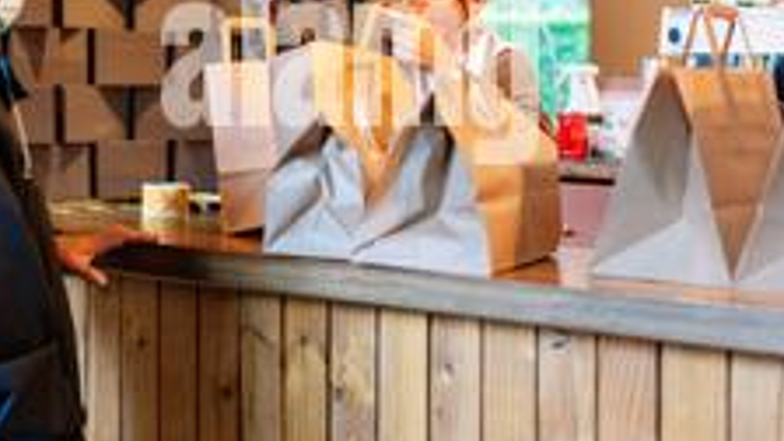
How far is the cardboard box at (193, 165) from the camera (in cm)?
534.0
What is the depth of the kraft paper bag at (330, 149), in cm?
189.0
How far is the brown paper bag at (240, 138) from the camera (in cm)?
211.9
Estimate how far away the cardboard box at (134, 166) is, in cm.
505.5
